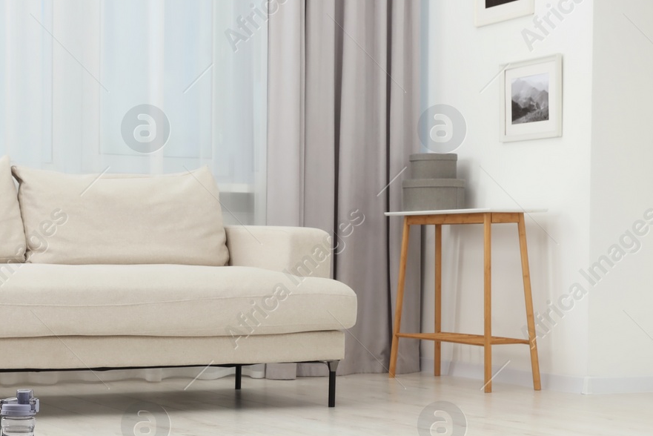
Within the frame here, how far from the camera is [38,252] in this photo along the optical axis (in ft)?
13.5

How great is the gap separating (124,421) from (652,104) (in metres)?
2.47

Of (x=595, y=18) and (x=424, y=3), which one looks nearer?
(x=595, y=18)

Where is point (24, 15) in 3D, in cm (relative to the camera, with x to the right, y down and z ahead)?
(-116, -78, 461)

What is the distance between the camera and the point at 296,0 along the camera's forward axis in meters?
5.11

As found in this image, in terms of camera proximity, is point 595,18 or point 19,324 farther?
point 595,18

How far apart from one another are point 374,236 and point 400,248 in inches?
5.9

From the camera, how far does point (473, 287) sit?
5.15 m

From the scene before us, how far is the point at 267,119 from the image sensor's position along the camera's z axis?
5.08m

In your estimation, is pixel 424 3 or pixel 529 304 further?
pixel 424 3

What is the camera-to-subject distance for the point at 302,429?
340 centimetres

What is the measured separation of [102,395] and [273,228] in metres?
0.86

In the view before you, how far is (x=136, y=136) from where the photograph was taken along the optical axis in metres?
4.82

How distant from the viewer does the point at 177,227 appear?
432 centimetres

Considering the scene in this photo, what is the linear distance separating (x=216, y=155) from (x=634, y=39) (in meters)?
1.74

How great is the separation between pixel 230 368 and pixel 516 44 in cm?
179

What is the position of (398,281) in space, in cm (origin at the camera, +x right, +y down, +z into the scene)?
(31, 28, 519)

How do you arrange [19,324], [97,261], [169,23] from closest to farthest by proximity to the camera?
[19,324] < [97,261] < [169,23]

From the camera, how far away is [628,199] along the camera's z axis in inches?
183

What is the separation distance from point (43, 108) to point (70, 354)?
55.8 inches

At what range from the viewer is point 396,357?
5.13 meters

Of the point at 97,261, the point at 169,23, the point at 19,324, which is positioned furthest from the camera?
the point at 169,23

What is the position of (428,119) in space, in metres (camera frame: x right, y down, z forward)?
(0.46, -0.44, 5.44)
